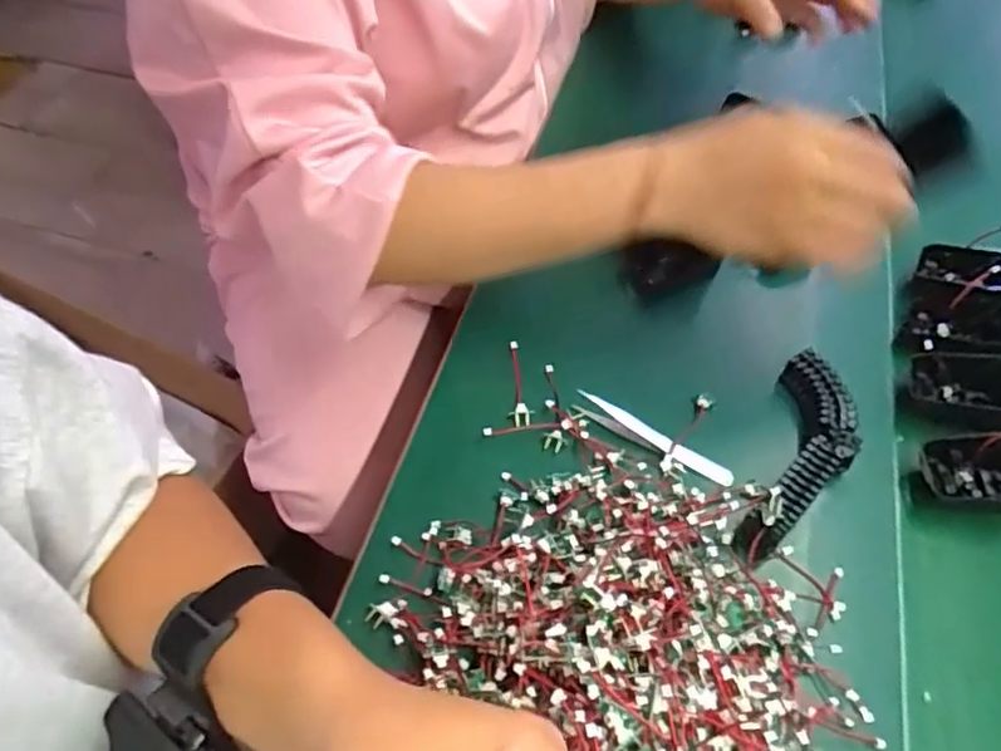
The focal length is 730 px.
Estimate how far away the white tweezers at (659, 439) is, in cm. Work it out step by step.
Opposite edges: (579, 394), (733, 482)
Actual size across the line of sight ≈ 11.1 cm
Apparent size = sqrt((733 - 579)^2 + (482 - 394)^2) = 177 px
Distance = focal length * actual size / apparent size = 730 * 11.1 / 177 = 45.8 cm
